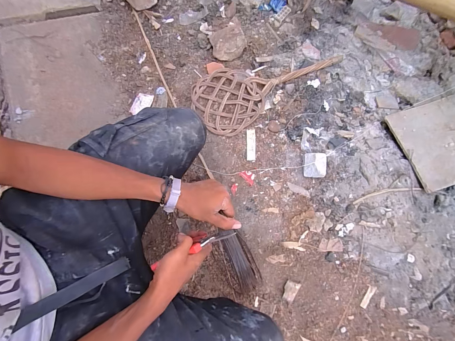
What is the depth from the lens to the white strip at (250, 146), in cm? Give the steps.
Opposite edges: (250, 129), (251, 161)
True size across the line of sight ≈ 10.6 cm
Apparent size = √((251 − 250)² + (161 − 129)²) = 32 px
Focal length ≈ 230 px
Depth = focal length × true size / apparent size = 230 × 10.6 / 32 = 76.2 cm
